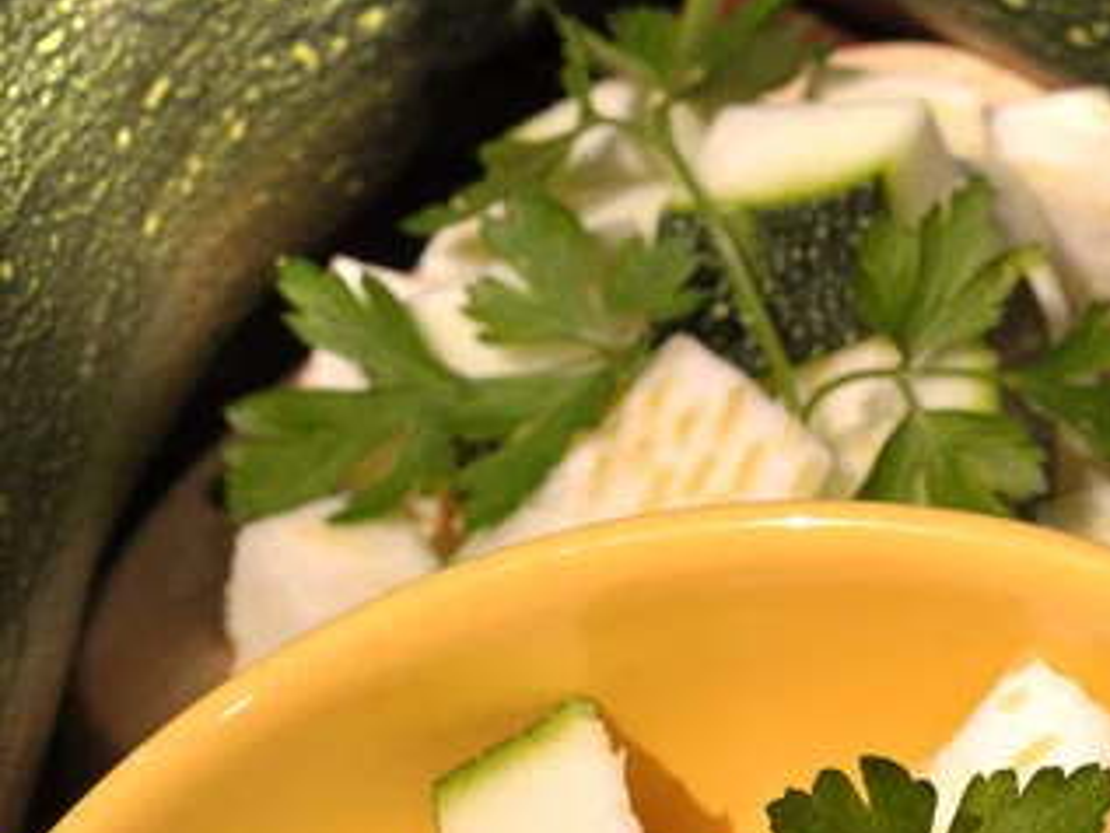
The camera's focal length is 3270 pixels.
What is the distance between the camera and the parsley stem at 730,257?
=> 362 millimeters
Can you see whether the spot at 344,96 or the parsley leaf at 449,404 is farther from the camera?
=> The spot at 344,96
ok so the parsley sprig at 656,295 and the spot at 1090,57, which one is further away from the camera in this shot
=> The spot at 1090,57
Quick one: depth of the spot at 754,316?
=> 360 millimeters
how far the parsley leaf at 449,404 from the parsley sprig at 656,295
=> 27 millimeters
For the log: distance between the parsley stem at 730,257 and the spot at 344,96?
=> 100 millimeters
